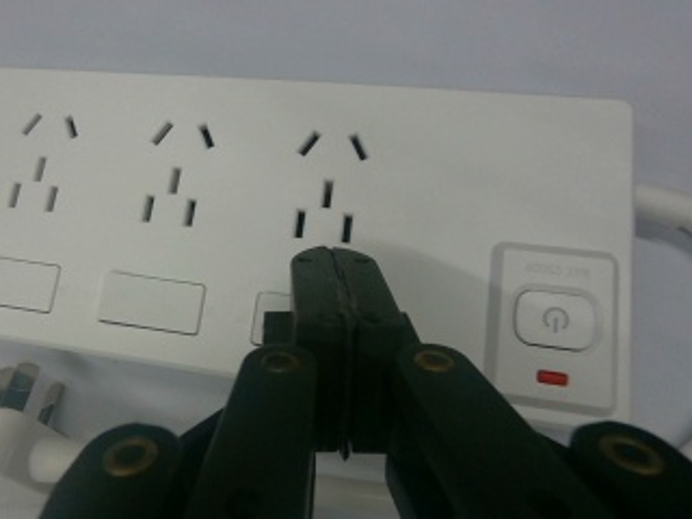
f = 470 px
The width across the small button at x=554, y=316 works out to 13 mm.
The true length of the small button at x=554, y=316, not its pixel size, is 18 mm.
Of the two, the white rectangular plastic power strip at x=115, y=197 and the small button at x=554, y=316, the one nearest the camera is the small button.
